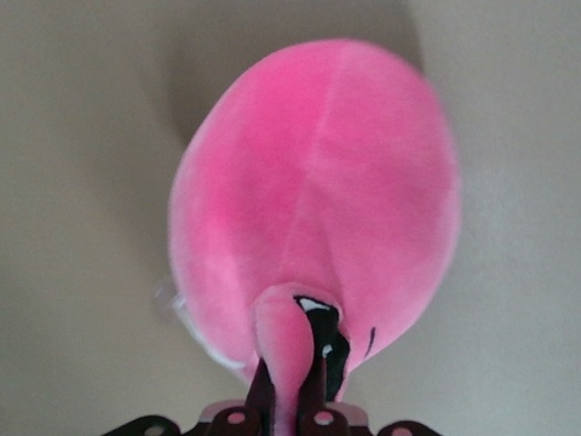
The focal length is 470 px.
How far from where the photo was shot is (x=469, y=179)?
292 millimetres

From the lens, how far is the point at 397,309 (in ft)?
0.636

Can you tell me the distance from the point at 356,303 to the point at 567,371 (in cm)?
29.3

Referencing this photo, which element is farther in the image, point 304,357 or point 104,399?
point 104,399

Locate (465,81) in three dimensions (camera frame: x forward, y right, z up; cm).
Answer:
(26.0, 9.9, 7.7)

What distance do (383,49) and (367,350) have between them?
165mm

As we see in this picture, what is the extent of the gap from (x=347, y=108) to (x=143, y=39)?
156 mm

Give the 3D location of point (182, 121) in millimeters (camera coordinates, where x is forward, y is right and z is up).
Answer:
(306, -69, 61)

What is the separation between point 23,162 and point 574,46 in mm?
362

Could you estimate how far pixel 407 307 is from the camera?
0.197 metres

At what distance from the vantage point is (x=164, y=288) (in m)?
0.393

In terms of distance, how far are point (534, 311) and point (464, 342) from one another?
0.198 ft

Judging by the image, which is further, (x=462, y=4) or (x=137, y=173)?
(x=137, y=173)

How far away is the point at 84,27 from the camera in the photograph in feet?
0.933

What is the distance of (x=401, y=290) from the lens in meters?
0.193

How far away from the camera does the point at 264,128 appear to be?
7.27 inches

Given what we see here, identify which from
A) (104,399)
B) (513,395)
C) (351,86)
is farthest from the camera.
(104,399)

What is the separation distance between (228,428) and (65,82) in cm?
26.8

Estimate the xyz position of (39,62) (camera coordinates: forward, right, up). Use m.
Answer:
(0.302, -0.156, 0.097)

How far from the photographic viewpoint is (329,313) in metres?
0.156

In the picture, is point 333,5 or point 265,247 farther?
point 333,5

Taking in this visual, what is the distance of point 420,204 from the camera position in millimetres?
193

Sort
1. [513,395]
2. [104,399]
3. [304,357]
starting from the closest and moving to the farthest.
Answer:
[304,357] → [513,395] → [104,399]
